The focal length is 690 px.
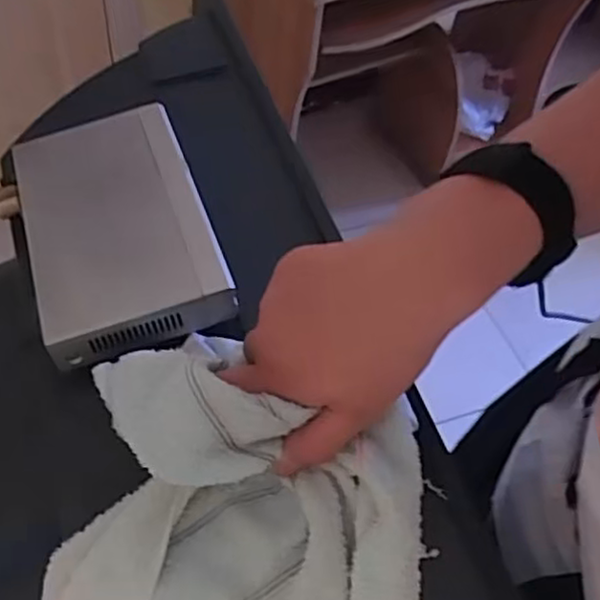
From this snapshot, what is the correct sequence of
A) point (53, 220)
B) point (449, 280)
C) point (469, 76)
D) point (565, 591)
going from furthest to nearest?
point (469, 76), point (53, 220), point (565, 591), point (449, 280)

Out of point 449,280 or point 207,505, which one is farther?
point 207,505

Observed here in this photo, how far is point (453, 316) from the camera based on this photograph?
333mm

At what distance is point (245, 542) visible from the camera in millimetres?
360

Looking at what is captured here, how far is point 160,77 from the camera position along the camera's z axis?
58.7 centimetres

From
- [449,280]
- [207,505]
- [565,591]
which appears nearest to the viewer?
[449,280]

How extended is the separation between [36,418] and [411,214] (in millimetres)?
265

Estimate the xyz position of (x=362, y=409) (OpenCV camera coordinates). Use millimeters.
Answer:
(31, 57, 357)

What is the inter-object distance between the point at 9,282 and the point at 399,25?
41.85 inches

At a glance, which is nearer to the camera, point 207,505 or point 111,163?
point 207,505

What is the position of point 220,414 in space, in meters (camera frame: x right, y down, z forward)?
(-0.041, 0.059, 0.343)

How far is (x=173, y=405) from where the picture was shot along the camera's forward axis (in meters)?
0.349

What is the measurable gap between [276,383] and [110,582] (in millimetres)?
140

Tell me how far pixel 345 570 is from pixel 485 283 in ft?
0.511

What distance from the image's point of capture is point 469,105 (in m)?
1.848

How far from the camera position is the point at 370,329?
0.338m

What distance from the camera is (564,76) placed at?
2188 mm

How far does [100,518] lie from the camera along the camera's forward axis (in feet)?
1.209

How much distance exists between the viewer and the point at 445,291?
331mm

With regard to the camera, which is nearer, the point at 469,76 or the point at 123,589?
the point at 123,589

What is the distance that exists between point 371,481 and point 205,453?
86 mm

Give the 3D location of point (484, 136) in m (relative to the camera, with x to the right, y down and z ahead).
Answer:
(0.452, -0.401, 1.869)

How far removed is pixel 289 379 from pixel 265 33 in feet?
4.983
